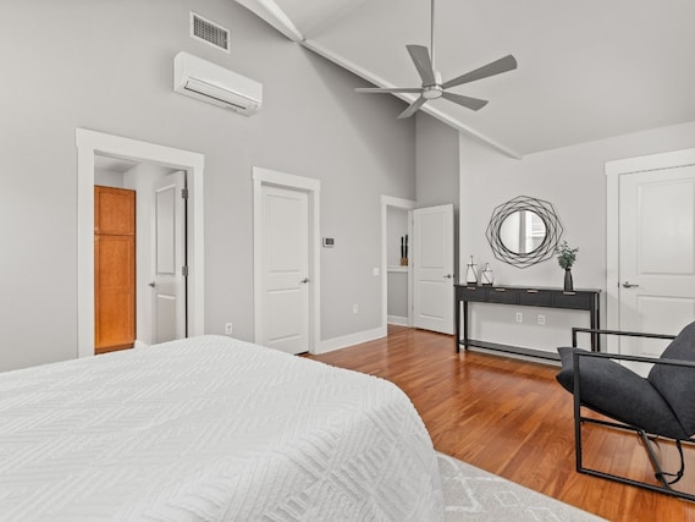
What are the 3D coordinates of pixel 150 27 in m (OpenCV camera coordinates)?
(-1.64, -1.95, 3.11)

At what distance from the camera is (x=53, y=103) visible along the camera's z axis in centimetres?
264

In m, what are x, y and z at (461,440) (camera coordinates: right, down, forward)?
(0.74, 1.16, 2.43)

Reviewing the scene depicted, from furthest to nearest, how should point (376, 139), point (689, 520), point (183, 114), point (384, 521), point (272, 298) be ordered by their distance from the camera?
point (376, 139) > point (272, 298) > point (183, 114) > point (689, 520) > point (384, 521)

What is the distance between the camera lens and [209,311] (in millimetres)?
3558

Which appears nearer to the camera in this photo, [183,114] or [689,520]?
[689,520]

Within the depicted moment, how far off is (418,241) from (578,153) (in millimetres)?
2554

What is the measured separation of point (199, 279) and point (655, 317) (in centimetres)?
442

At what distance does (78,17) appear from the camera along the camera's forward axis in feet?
9.04

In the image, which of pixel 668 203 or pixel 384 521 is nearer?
pixel 384 521

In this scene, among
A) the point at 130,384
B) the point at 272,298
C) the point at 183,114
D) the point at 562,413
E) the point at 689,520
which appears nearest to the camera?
the point at 130,384

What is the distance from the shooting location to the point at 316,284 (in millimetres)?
4572

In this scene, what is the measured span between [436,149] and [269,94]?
9.77 feet

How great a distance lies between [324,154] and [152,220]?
2.15 meters

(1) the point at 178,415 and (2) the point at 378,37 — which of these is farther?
(2) the point at 378,37

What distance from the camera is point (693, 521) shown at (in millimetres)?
1680

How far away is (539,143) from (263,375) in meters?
4.11

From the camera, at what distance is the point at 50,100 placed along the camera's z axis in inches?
104

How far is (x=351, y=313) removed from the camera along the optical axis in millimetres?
5059

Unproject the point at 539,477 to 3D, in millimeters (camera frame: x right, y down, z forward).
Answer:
(1034, 1167, 2023)

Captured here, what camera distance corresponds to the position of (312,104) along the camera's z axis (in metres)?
4.53

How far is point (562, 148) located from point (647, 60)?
1320mm

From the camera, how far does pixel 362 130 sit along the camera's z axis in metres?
5.25
